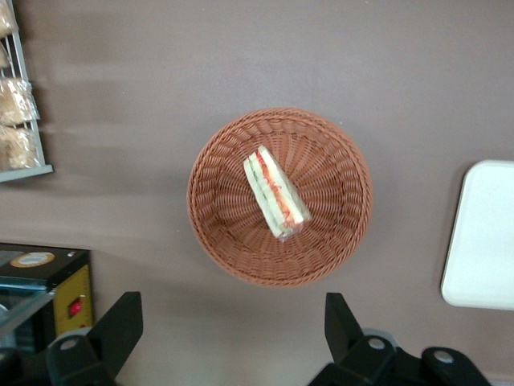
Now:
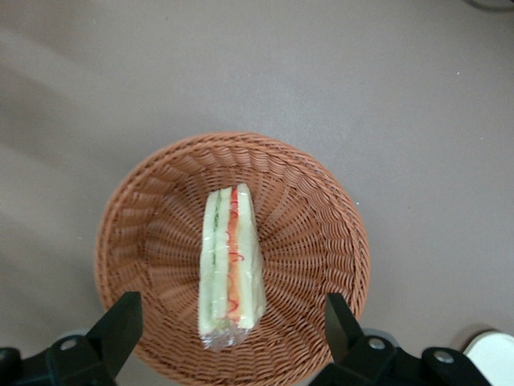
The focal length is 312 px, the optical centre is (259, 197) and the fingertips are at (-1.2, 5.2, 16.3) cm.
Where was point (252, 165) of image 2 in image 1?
[260, 131]
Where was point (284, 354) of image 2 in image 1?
[338, 241]
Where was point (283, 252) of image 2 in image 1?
[306, 176]
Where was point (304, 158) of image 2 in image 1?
[290, 110]
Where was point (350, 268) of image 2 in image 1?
[352, 166]
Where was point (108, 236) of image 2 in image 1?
[196, 216]
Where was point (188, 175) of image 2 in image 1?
[224, 158]
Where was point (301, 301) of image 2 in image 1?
[333, 203]
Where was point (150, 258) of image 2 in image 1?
[226, 221]
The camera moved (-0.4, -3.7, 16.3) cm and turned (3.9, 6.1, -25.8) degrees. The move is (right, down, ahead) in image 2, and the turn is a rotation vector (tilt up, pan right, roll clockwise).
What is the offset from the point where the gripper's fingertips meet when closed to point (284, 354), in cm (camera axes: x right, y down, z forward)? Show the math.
In image 1: (338, 241)
Lens distortion: small
Corrected for the turn = (338, 241) rotated by (-3.9, -6.1, 25.8) degrees = (274, 284)
Shift in y = 284 - 354 = -70 px
Pixels from centre = 284 - 197 = 87 px
Depth = (focal length * move down - pixels from centre * move ahead) / shift = (312 * (-3.7) - 87 * 16.3) / (-70) = (-1154.4 - 1418.1) / (-70) = -2572.5 / (-70) = 36.8 cm
Right of the camera = (x - centre x) * depth / focal length = (284 - 259) * 36.8 / 312 = 2.9 cm
Down from the camera = (y - centre y) * depth / focal length = (354 - 197) * 36.8 / 312 = 18.5 cm
Offset = (right, down, depth) - fingertips = (2.9, 18.5, 36.8) - (-1.2, 5.2, 16.3) = (4.1, 13.3, 20.5) cm
If I closed now, would that point be between the fingertips? no
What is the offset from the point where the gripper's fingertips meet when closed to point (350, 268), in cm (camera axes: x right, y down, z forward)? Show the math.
In image 1: (352, 166)
Lens distortion: small
Corrected for the turn = (352, 166) rotated by (-3.9, -6.1, 25.8) degrees = (317, 222)
Shift in y = 222 - 268 = -46 px
Pixels from centre = 222 - 197 = 25 px
Depth = (focal length * move down - pixels from centre * move ahead) / shift = (312 * (-3.7) - 25 * 16.3) / (-46) = (-1154.4 - 407.5) / (-46) = -1561.9 / (-46) = 34.0 cm
Right of the camera = (x - centre x) * depth / focal length = (350 - 259) * 34.0 / 312 = 9.9 cm
Down from the camera = (y - centre y) * depth / focal length = (268 - 197) * 34.0 / 312 = 7.7 cm
Offset = (right, down, depth) - fingertips = (9.9, 7.7, 34.0) - (-1.2, 5.2, 16.3) = (11.1, 2.5, 17.7) cm
If I closed now, would that point be between the fingertips? no
